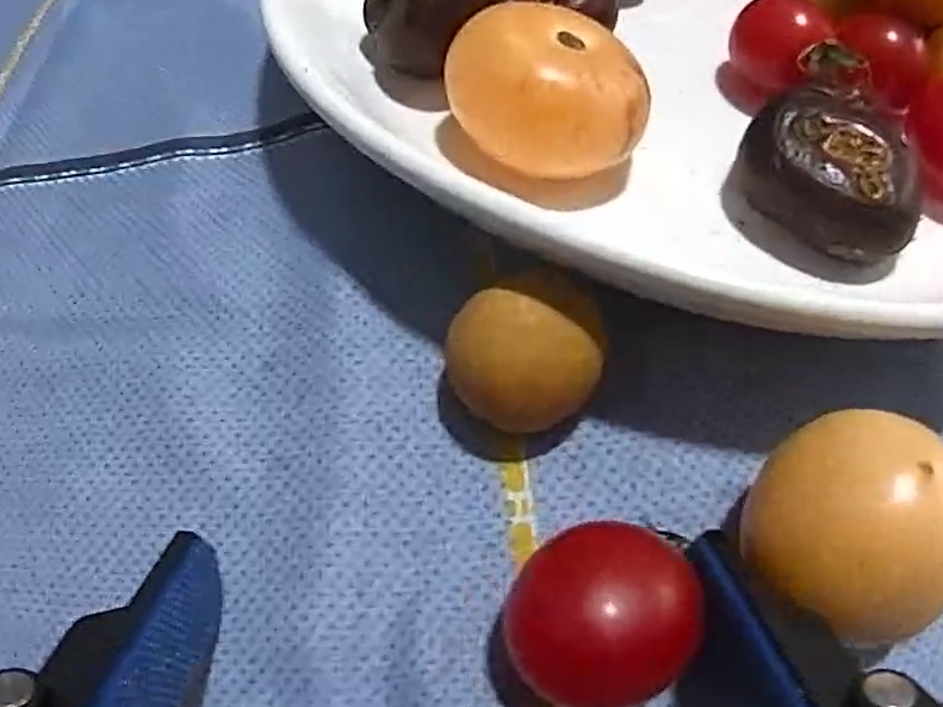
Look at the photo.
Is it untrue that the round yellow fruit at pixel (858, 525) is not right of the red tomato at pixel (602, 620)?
yes
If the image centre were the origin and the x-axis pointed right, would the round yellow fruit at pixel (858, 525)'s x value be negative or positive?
positive
